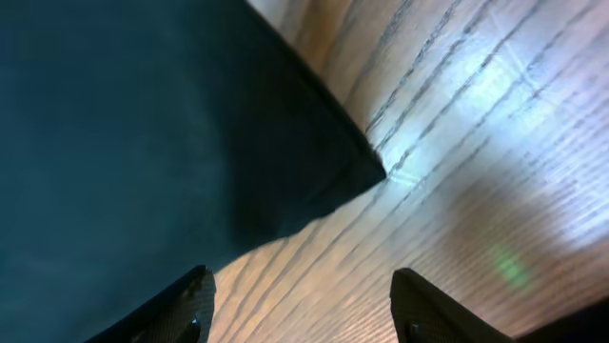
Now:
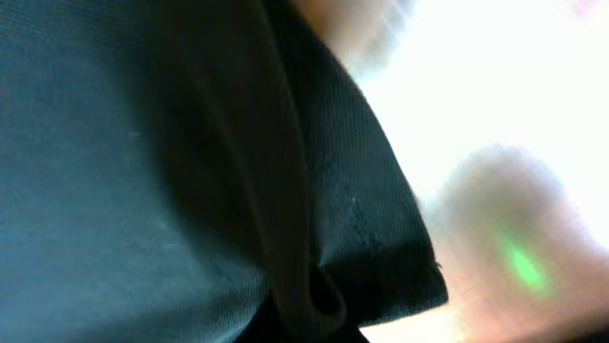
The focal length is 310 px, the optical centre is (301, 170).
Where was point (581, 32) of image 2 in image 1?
[474, 102]
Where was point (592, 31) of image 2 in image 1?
[480, 101]
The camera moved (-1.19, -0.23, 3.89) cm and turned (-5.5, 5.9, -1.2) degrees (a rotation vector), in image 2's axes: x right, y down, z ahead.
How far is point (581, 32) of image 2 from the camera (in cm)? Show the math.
In image 1: (474, 102)
Lens distortion: small
With the camera's turn undone = (474, 102) rotated by (5.5, -5.9, 1.2) degrees = (440, 78)
Disparity in x = 440 - 581 = -141 px
Pixels from centre = 440 - 301 = 139 px
Depth = (focal length * move right - pixels from centre * move ahead) / disparity = (310 * (-1.19) - 139 * 3.89) / (-141) = (-368.9 - 540.71) / (-141) = -909.61 / (-141) = 6.5 cm
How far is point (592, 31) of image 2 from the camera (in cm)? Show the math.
In image 1: (480, 101)
Lens distortion: small
With the camera's turn undone = (480, 101) rotated by (5.5, -5.9, 1.2) degrees = (445, 77)
Disparity in x = 445 - 592 = -147 px
Pixels from centre = 445 - 301 = 144 px
Depth = (focal length * move right - pixels from centre * move ahead) / disparity = (310 * (-1.19) - 144 * 3.89) / (-147) = (-368.9 - 560.16) / (-147) = -929.06 / (-147) = 6.3 cm
